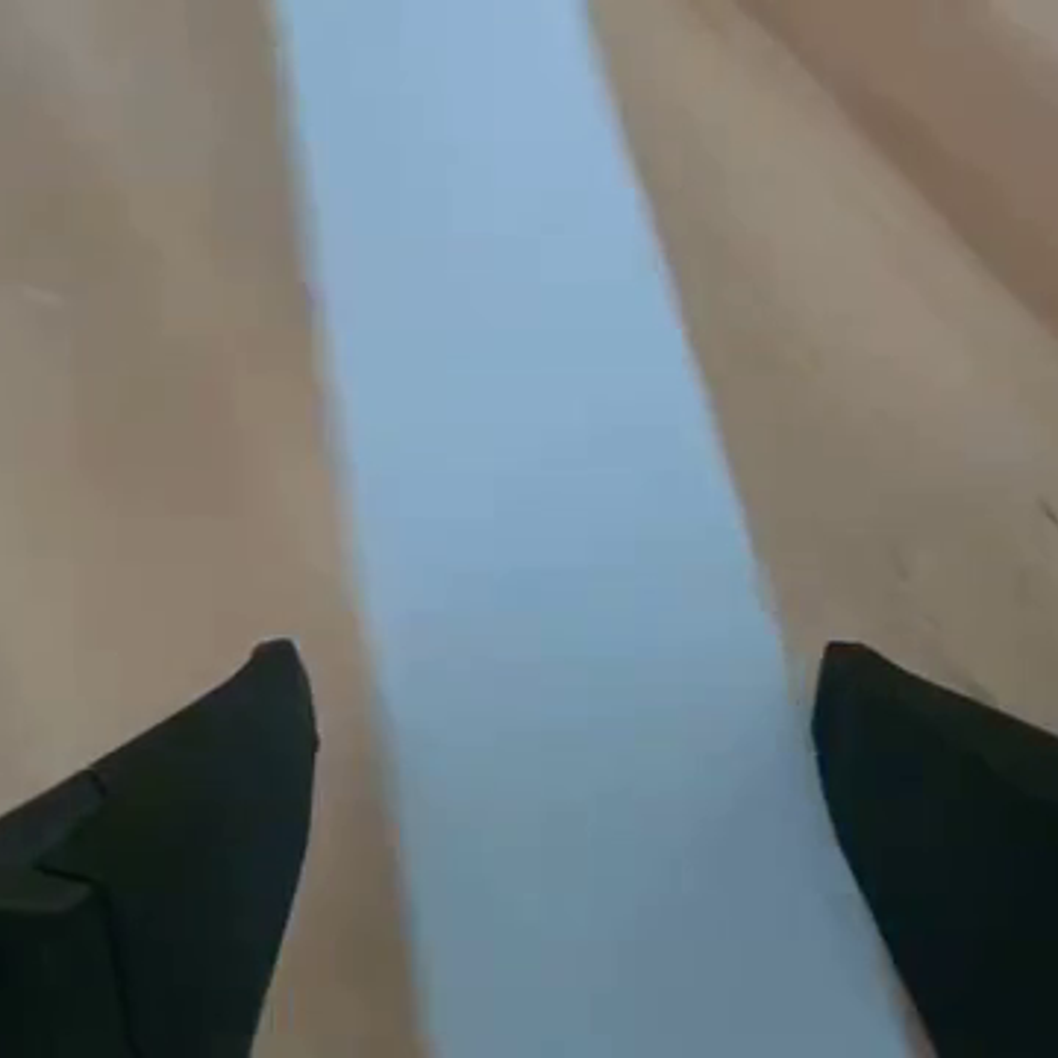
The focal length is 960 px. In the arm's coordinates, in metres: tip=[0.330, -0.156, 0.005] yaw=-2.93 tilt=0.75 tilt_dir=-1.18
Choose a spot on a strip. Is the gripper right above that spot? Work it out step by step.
Strip: pixel (524, 530)
Where the gripper would land: (586, 713)
Gap right in the image ≈ -0.007 m
Gap up in the image ≈ 0.025 m
Image right, in the arm's axes = (cos(yaw), sin(yaw)) = (cos(-2.93), sin(-2.93)) = (-0.978, -0.210)
Image up, in the arm's axes = (-sin(yaw), cos(yaw)) = (0.210, -0.978)
Move = gap right · image right + gap up · image up = -0.007 · (-0.978, -0.210) + 0.025 · (0.210, -0.978) = (0.012, -0.023) m
New position = tip + move = (0.330, -0.156) + (0.012, -0.023) = (0.342, -0.179) m
Distance to move = √(0.012² + (-0.023)²) = 0.026 m
Lined up (within 0.02 m)? 0.026 ≥ 0.02, so no
